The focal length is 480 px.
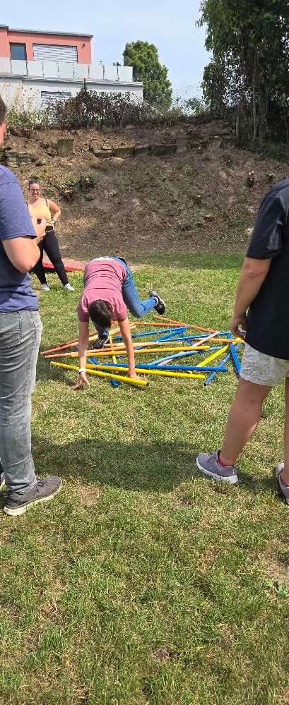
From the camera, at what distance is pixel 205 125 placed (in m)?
16.8

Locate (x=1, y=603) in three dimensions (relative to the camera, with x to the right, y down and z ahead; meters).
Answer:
(-0.70, 1.23, 2.33)

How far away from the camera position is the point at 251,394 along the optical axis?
2.78 metres

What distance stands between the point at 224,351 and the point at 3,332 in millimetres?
3453

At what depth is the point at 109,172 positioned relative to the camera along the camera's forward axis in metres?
15.2

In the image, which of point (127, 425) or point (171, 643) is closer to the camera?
point (171, 643)

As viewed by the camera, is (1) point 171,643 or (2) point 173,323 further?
(2) point 173,323

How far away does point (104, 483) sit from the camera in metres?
3.21

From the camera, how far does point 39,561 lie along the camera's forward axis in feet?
8.37

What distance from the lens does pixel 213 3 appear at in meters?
14.8

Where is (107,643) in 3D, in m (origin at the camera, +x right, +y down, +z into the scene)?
(-0.16, 1.29, 2.10)

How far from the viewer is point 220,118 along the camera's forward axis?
16844mm

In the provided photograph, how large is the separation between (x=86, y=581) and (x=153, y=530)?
501 mm

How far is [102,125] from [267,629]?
17055 mm

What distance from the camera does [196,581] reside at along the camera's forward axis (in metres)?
2.43

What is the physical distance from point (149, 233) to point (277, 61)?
22.8 feet

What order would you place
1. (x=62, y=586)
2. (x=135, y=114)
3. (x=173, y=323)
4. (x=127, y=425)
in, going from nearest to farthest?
(x=62, y=586) → (x=127, y=425) → (x=173, y=323) → (x=135, y=114)

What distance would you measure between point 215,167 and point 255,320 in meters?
14.2

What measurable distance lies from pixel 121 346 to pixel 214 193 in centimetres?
1075

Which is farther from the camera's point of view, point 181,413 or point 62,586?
point 181,413

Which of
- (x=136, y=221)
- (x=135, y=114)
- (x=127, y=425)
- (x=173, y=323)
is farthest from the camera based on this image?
(x=135, y=114)

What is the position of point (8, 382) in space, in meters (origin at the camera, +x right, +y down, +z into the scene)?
(-0.73, 0.16, 2.54)

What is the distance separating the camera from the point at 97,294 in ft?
13.6
